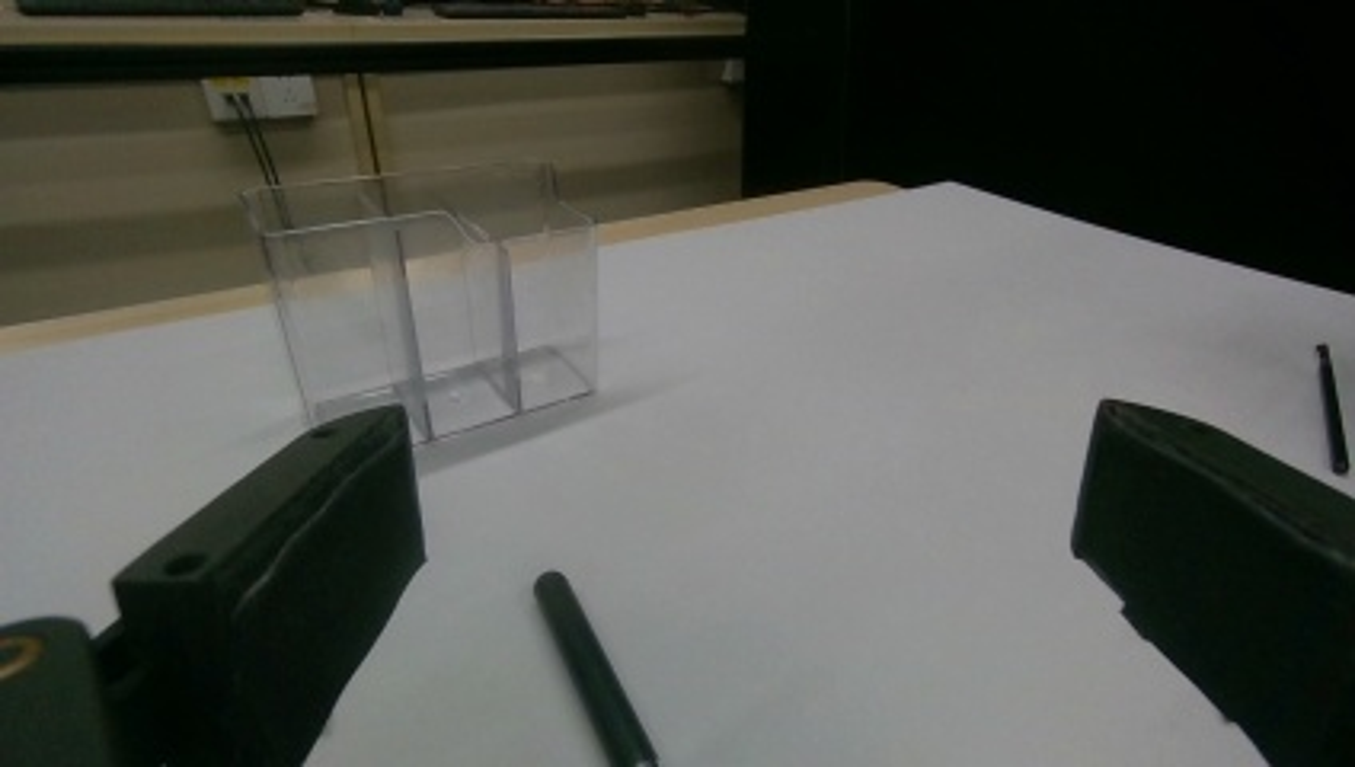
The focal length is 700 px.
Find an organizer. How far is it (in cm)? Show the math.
Location: (436, 263)
Edges: (282, 321), (597, 288)
Apparent span = sqrt((597 - 282)^2 + (321 - 288)^2) = 317 px
Real span ≈ 12.5 cm
Distance = focal length * real span / apparent span = 700 * 12.5 / 317 = 27.6 cm
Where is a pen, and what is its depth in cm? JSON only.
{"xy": [615, 717], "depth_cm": 18.4}
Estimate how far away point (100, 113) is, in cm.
109.5
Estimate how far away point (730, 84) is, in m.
1.862
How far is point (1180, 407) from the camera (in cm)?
35.1
